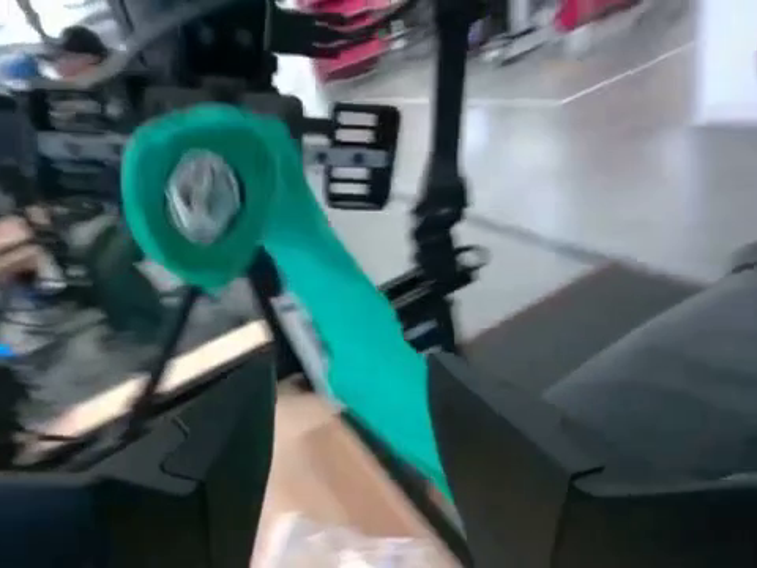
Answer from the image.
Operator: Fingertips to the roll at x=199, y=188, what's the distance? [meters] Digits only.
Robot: 0.053
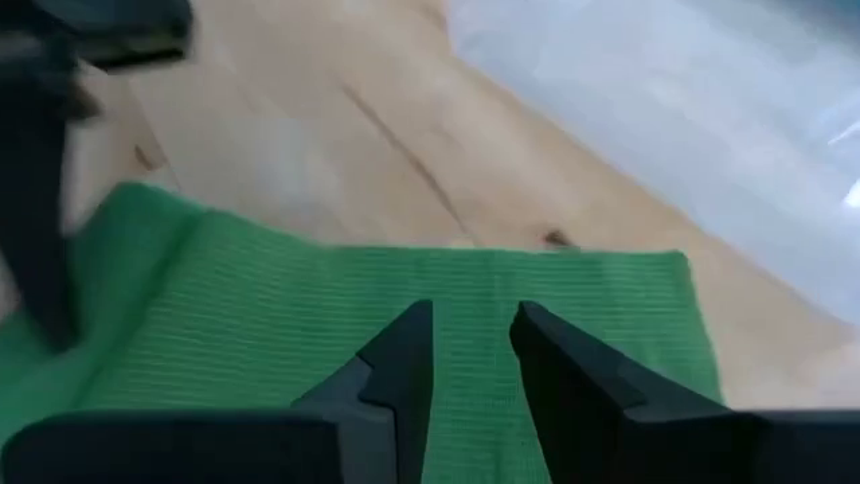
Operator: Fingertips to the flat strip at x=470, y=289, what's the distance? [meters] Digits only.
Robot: 0.051
